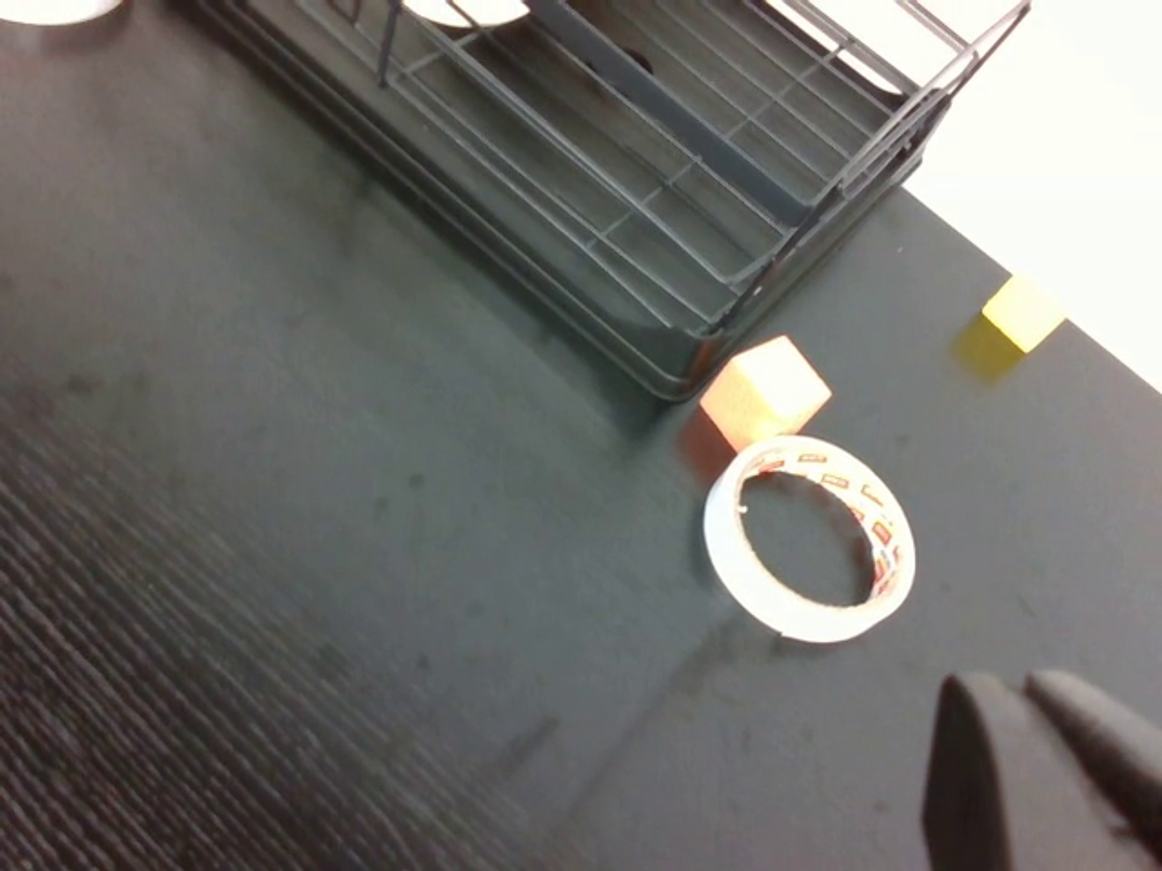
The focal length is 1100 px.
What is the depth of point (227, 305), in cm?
45.8
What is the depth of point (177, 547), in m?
0.399
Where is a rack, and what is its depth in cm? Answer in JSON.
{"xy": [656, 158], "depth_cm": 59.2}
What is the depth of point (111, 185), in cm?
46.7
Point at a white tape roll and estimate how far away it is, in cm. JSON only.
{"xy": [801, 617], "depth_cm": 47.0}
